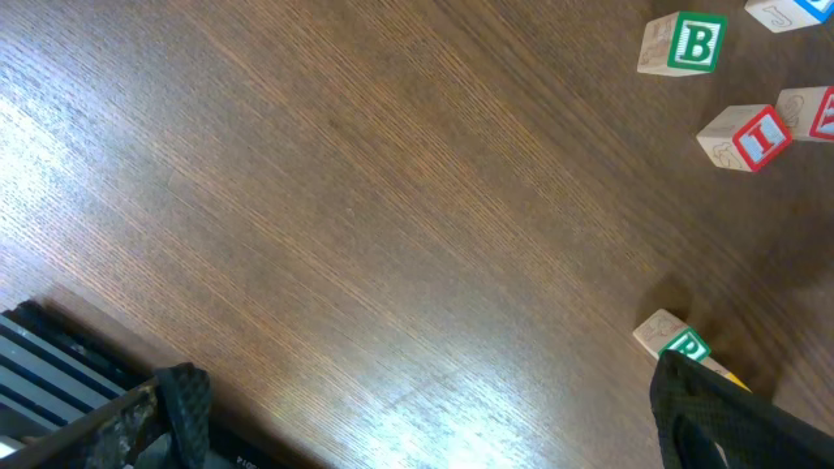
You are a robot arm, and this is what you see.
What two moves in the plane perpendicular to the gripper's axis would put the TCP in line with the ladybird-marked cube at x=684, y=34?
153 millimeters to the right and 70 millimeters up
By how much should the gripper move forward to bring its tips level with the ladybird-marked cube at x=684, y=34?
195 millimeters
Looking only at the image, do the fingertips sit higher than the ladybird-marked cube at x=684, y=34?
no
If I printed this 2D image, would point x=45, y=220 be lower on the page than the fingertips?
no
